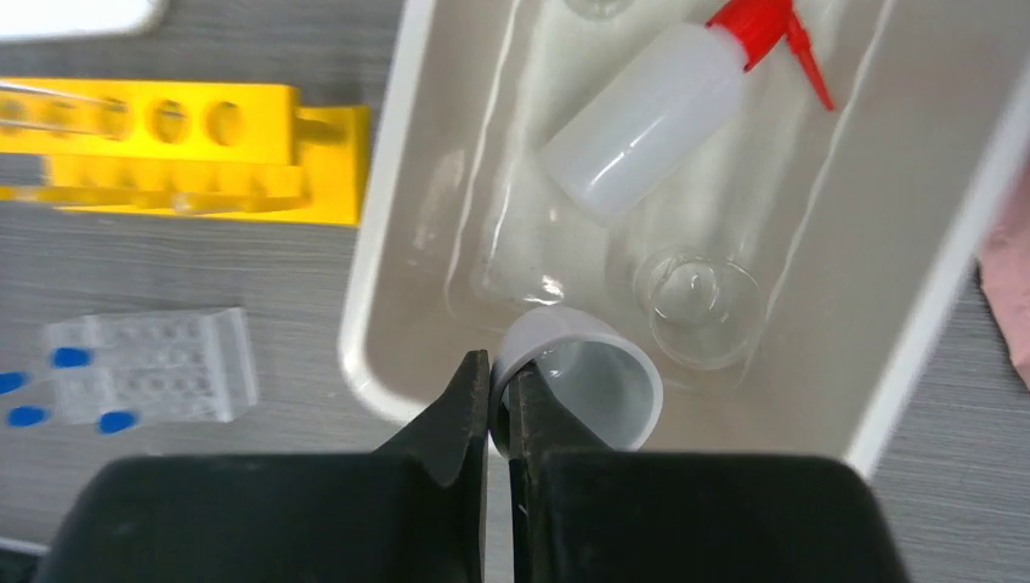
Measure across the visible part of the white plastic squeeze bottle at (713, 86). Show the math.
Actual size ≈ 15.1 cm
Edges: (546, 171), (808, 39)
Size in the image = √((808 - 546)² + (171 - 39)²) = 293 px
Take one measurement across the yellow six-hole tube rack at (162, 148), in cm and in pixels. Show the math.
Actual size ≈ 6.8 cm
Edges: (179, 216), (186, 82)
Size in the image = √((186 - 179)² + (216 - 82)²) = 134 px
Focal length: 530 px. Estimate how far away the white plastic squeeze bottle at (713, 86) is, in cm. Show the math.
Distance = focal length · actual size / size in the image = 530 · 15.1 / 293 = 27.3 cm
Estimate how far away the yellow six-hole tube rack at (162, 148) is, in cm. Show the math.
Distance = focal length · actual size / size in the image = 530 · 6.8 / 134 = 26.9 cm
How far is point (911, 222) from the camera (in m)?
0.200
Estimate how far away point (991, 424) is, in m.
0.325
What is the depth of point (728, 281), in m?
0.326
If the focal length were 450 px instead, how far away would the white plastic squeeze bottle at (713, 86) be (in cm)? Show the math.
Distance = focal length · actual size / size in the image = 450 · 15.1 / 293 = 23.2 cm
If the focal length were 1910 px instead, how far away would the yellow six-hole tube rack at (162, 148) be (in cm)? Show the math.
Distance = focal length · actual size / size in the image = 1910 · 6.8 / 134 = 96.9 cm
